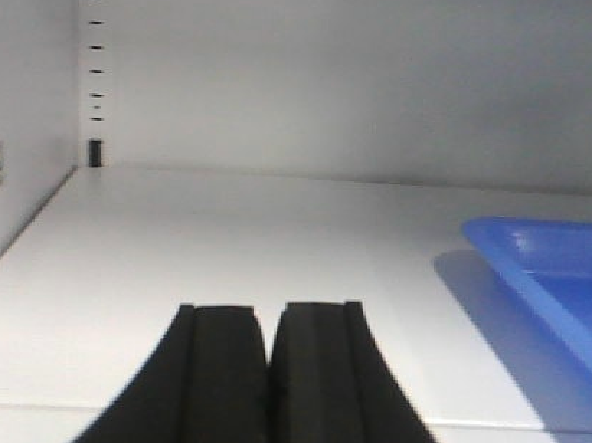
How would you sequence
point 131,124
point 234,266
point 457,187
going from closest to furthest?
1. point 234,266
2. point 131,124
3. point 457,187

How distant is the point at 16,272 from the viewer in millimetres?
372

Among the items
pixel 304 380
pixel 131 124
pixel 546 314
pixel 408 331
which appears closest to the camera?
pixel 304 380

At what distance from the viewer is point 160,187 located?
1.768 feet

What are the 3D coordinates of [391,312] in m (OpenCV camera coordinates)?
(0.048, 0.046, 0.367)

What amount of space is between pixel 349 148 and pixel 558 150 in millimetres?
182

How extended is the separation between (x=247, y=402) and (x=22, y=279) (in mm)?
304

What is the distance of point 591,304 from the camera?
38.9 cm

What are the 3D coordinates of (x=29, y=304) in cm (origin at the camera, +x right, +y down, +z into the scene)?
(-12.8, 4.0, 34.0)

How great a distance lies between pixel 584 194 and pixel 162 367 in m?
0.61

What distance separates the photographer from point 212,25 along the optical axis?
1.844 ft

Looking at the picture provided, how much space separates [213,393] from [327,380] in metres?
0.01

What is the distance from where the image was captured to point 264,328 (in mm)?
337

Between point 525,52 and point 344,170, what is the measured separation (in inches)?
7.02

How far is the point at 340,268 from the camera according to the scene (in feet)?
1.37

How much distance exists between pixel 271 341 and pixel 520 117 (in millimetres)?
381

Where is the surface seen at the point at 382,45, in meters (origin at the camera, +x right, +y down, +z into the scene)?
(0.071, -0.146, 0.581)

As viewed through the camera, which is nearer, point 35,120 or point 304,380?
point 304,380

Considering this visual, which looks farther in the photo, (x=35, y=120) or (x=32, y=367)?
(x=35, y=120)

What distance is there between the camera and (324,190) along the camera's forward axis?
1.862 ft

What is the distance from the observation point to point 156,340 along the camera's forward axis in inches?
12.60

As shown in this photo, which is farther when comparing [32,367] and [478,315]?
[478,315]

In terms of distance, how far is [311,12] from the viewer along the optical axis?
0.57 metres
